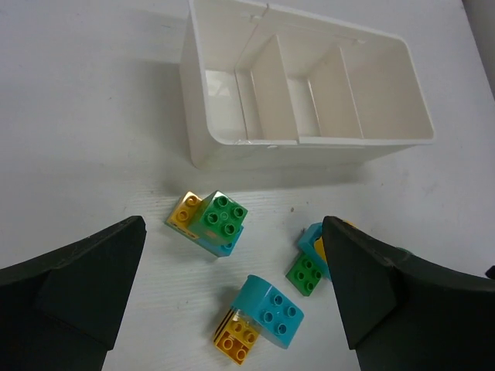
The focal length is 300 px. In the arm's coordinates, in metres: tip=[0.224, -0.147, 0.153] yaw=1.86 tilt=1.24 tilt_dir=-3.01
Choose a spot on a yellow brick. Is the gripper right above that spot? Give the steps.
Yellow brick: pixel (179, 219)
Spot straight below the gripper: (176, 254)
Offset right in the picture ≈ -0.005 m
Offset up in the picture ≈ 0.026 m
Picture right, in the arm's axes = (cos(yaw), sin(yaw)) = (cos(1.86), sin(1.86)) = (-0.285, 0.958)
Picture up, in the arm's axes = (-sin(yaw), cos(yaw)) = (-0.958, -0.285)
Move = offset right × picture right + offset up × picture up = -0.005 × (-0.285, 0.958) + 0.026 × (-0.958, -0.285) = (-0.023, -0.012) m
New position = tip + move = (0.224, -0.147) + (-0.023, -0.012) = (0.201, -0.159) m
Distance to move = √((-0.023)² + (-0.012)²) = 0.026 m
Lined up (within 0.02 m)? 0.026 ≥ 0.02, so no
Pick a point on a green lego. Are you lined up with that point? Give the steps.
Green lego: pixel (305, 274)
Spot straight below the gripper: (176, 254)
Offset right in the picture ≈ 0.139 m
Offset up in the picture ≈ -0.016 m
Picture right, in the arm's axes = (cos(yaw), sin(yaw)) = (cos(1.86), sin(1.86)) = (-0.285, 0.958)
Picture up, in the arm's axes = (-sin(yaw), cos(yaw)) = (-0.958, -0.285)
Move = offset right × picture right + offset up × picture up = 0.139 × (-0.285, 0.958) + (-0.016) × (-0.958, -0.285) = (-0.024, 0.138) m
New position = tip + move = (0.224, -0.147) + (-0.024, 0.138) = (0.200, -0.009) m
Distance to move = √((-0.024)² + 0.138²) = 0.140 m
Lined up (within 0.02 m)? 0.140 ≥ 0.02, so no
